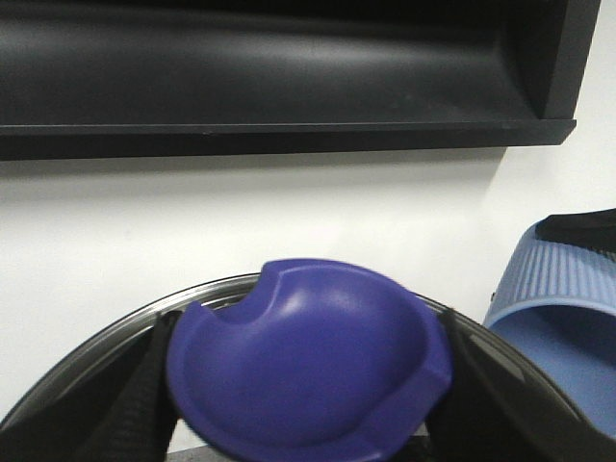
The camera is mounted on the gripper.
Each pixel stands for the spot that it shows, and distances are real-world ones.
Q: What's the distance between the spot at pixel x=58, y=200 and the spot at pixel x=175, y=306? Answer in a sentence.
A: In the real scene, the spot at pixel x=58, y=200 and the spot at pixel x=175, y=306 are separated by 10.3 in, point to point.
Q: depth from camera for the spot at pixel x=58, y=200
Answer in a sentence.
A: From the lens, the spot at pixel x=58, y=200 is about 14.5 in away.
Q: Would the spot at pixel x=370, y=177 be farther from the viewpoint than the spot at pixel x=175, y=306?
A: Yep
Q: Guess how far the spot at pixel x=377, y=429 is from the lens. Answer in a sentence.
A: From the viewpoint of this photo, the spot at pixel x=377, y=429 is 3.4 in away.
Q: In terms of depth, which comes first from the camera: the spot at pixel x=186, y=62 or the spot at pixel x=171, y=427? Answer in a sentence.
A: Of the spot at pixel x=186, y=62 and the spot at pixel x=171, y=427, the one in front from the camera's view is the spot at pixel x=171, y=427.
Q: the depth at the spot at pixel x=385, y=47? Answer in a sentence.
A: The estimated depth of the spot at pixel x=385, y=47 from the camera is 15.6 in.
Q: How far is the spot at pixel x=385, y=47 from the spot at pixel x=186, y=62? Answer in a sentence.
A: A string stretched from the spot at pixel x=385, y=47 to the spot at pixel x=186, y=62 would measure 6.5 in.
